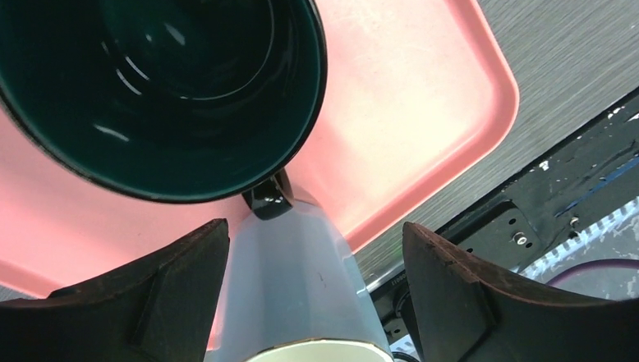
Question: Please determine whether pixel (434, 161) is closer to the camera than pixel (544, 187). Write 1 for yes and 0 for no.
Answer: 1

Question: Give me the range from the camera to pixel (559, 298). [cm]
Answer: The camera is 6.7 cm from pixel (559, 298).

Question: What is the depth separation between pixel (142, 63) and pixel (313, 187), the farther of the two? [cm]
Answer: Pixel (313, 187) sits 6.6 cm further back.

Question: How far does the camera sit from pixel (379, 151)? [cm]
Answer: Looks like 22.7 cm.

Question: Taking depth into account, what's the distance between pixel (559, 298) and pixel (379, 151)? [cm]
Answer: Looks like 16.6 cm.

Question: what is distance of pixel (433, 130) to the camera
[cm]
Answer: Close to 22.5 cm.

